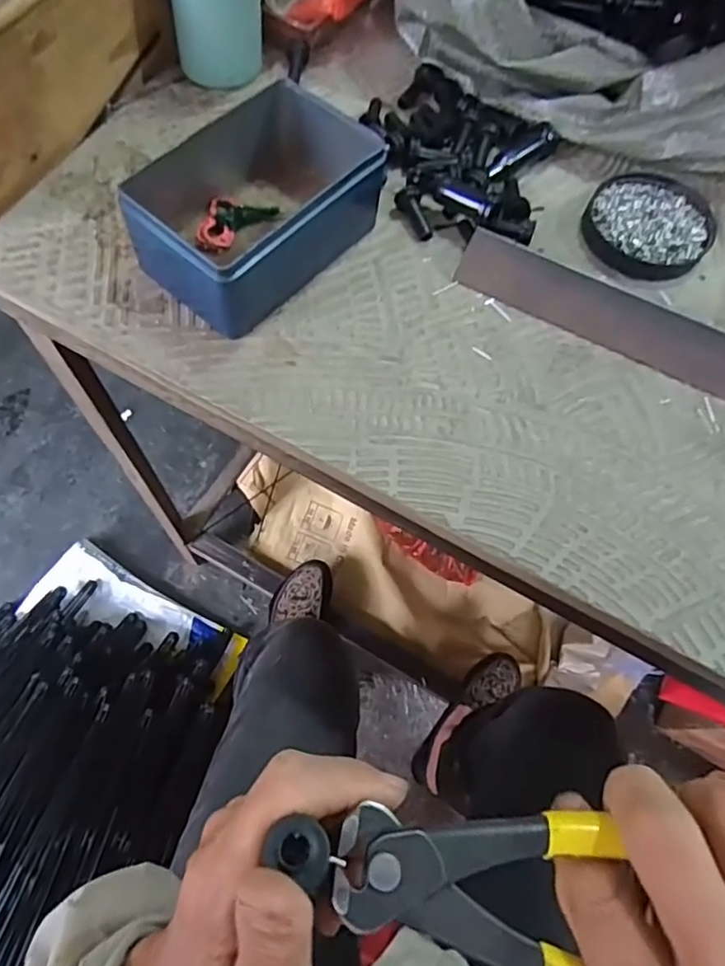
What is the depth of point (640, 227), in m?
0.415
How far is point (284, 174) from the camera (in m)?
0.359
